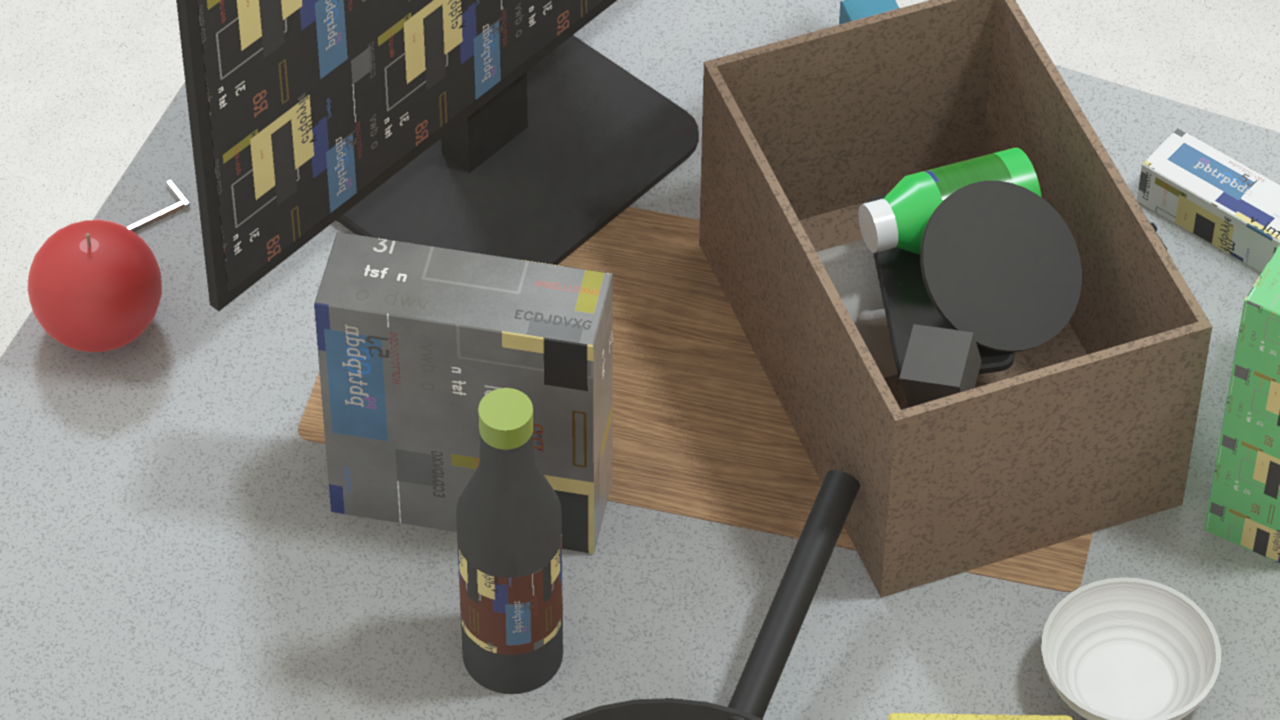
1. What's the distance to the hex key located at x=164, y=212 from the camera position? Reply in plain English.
In this image, the depth of the hex key located at x=164, y=212 is roughly 2.77 metres.
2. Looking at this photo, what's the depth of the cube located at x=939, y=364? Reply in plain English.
The estimated depth of the cube located at x=939, y=364 from the camera is 2.51 metres.
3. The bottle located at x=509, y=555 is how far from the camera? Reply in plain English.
The depth of the bottle located at x=509, y=555 is 2.44 metres.
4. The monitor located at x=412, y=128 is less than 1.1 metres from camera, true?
no
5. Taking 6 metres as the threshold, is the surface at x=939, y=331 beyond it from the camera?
no
